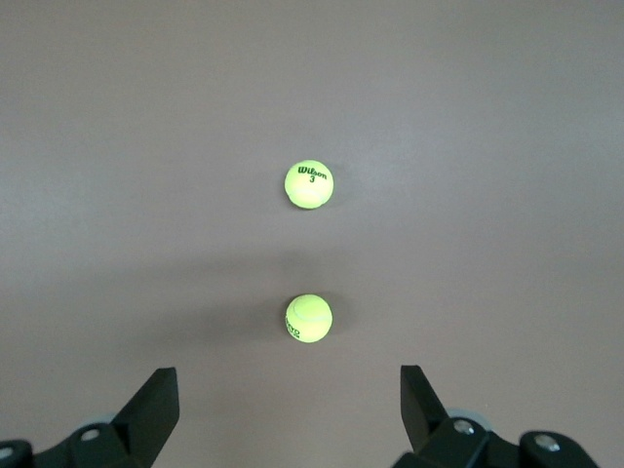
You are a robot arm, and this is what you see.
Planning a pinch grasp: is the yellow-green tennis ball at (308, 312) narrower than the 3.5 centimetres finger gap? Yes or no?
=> no
